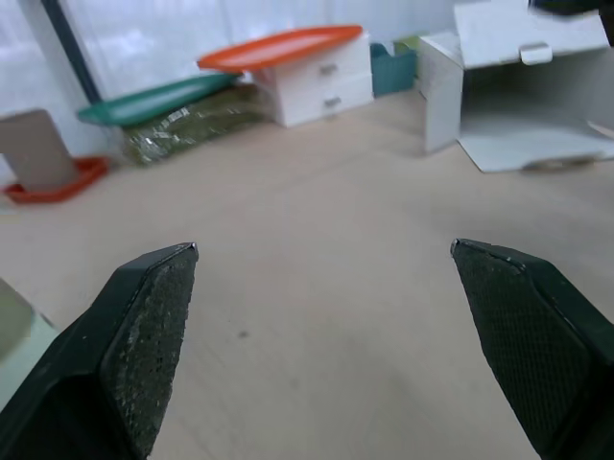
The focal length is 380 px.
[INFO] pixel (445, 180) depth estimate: 36.7 cm
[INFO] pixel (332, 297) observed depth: 25.4 cm
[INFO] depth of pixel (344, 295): 25.4 cm
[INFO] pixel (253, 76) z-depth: 57.4 cm
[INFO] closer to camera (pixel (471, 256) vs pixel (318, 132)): pixel (471, 256)
